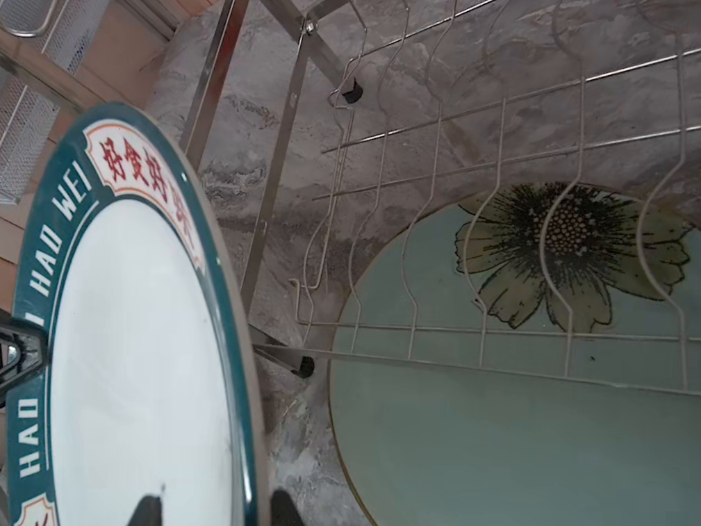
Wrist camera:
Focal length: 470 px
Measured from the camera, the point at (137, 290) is 15.7 centimetres away.
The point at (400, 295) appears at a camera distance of 31.3 centimetres.
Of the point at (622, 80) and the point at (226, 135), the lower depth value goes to the point at (622, 80).
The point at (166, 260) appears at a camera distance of 14.2 centimetres.
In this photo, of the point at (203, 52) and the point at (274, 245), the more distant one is the point at (203, 52).
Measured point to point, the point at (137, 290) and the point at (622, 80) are 29.3 centimetres apart.
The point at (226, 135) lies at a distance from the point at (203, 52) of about 19.4 centimetres.
